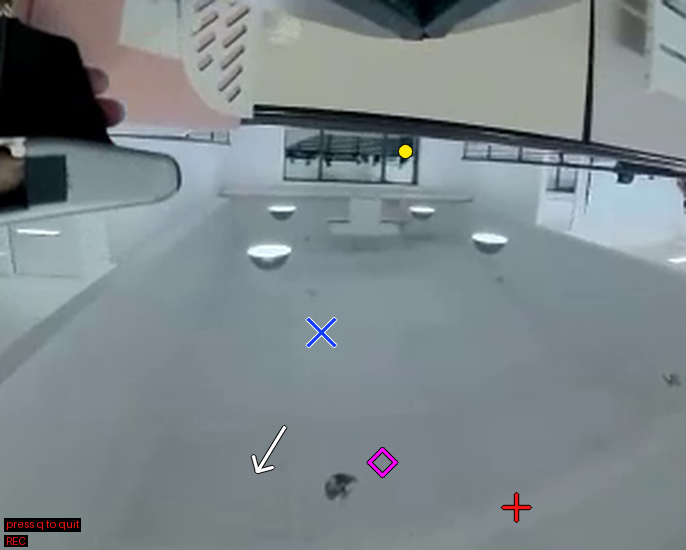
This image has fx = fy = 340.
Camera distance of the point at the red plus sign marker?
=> 2.22 m.
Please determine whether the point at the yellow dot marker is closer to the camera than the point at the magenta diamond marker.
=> No.
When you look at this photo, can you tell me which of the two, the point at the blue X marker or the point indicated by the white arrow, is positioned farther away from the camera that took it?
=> The point at the blue X marker.
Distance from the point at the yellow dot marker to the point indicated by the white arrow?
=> 6.71 m.
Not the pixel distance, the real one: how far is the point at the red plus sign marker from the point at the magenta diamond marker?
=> 1.13 m.
